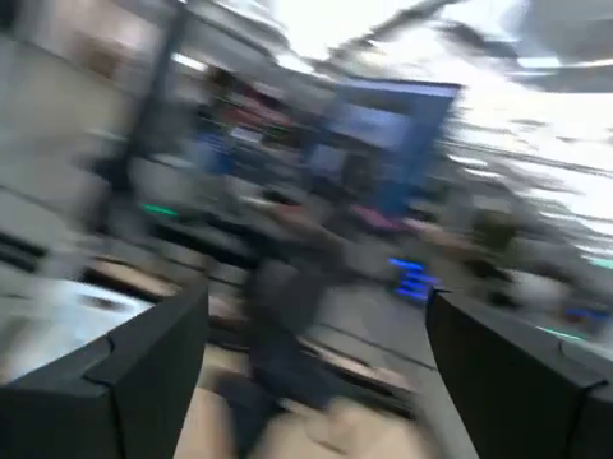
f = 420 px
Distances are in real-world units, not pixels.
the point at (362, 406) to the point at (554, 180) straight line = 15.3 feet.
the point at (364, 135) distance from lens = 4.3 feet.
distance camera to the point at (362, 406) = 2.8 feet.
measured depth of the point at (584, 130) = 14.2 feet.
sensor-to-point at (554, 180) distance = 15.2 feet.
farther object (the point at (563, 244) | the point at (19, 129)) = The point at (563, 244).
